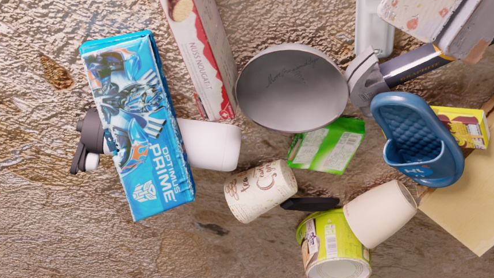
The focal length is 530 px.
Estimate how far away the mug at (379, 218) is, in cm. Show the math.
Edge pixels: (351, 231), (410, 192)
Real span parallel to the image plane: about 12.0 cm
Span in pixels = sqrt((410 - 351)^2 + (231 - 192)^2) = 71 px
Distance = focal length * real span / span in pixels = 530 * 12.0 / 71 = 89.6 cm
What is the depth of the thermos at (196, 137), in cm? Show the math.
Edge pixels: (77, 144), (241, 142)
Real span parallel to the image plane: about 23.6 cm
Span in pixels = sqrt((241 - 77)^2 + (144 - 142)^2) = 164 px
Distance = focal length * real span / span in pixels = 530 * 23.6 / 164 = 76.3 cm
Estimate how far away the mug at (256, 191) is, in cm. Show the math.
Edge pixels: (227, 205), (293, 172)
Real span parallel to the image plane: about 12.0 cm
Span in pixels = sqrt((293 - 227)^2 + (205 - 172)^2) = 74 px
Distance = focal length * real span / span in pixels = 530 * 12.0 / 74 = 85.9 cm
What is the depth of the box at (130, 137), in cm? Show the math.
Edge pixels: (113, 36), (165, 210)
Real span parallel to the image plane: about 23.6 cm
Span in pixels = sqrt((165 - 113)^2 + (210 - 36)^2) = 182 px
Distance = focal length * real span / span in pixels = 530 * 23.6 / 182 = 68.7 cm
